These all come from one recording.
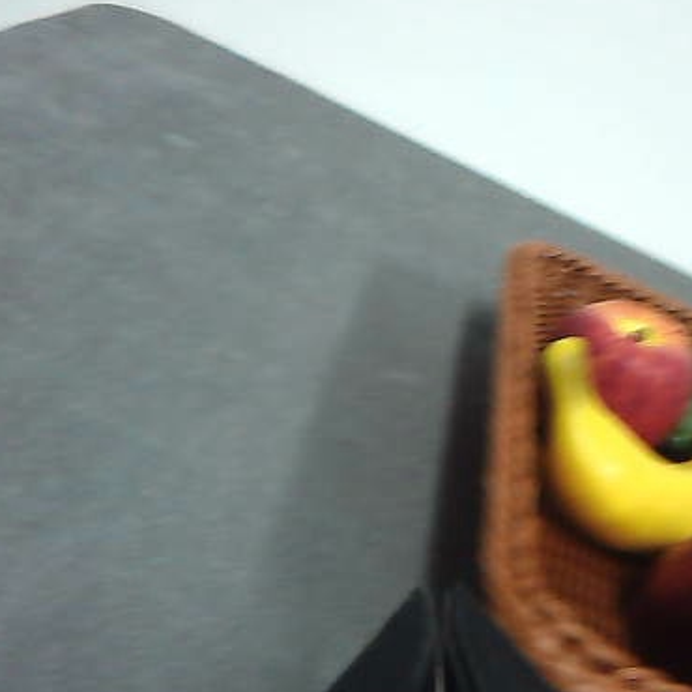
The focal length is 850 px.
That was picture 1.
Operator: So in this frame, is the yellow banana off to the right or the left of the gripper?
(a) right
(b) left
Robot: a
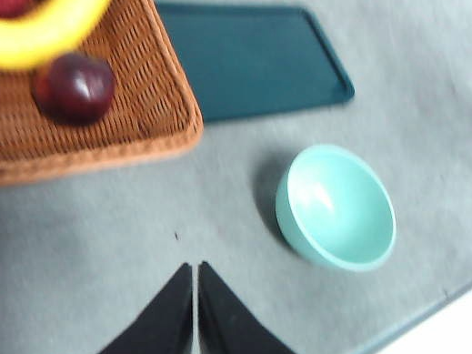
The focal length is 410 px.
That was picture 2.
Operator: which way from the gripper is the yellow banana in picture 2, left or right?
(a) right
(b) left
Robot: b
